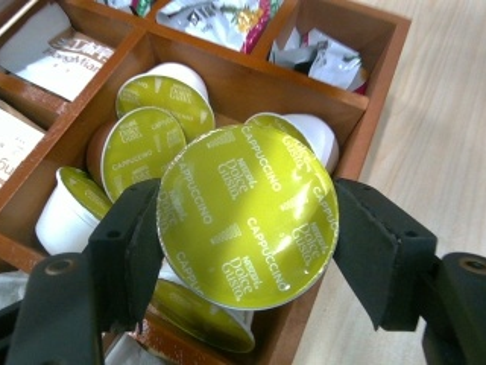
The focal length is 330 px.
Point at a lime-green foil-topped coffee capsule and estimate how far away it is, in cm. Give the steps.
Pixel: (248, 207)
Edges: (247, 125), (247, 309)
Apparent size = 309 - 125 = 184 px
Actual size: about 4.7 cm
Depth = focal length * actual size / apparent size = 330 * 4.7 / 184 = 8.4 cm
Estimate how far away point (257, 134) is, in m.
0.088
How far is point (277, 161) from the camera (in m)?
0.085
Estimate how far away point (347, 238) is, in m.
0.086
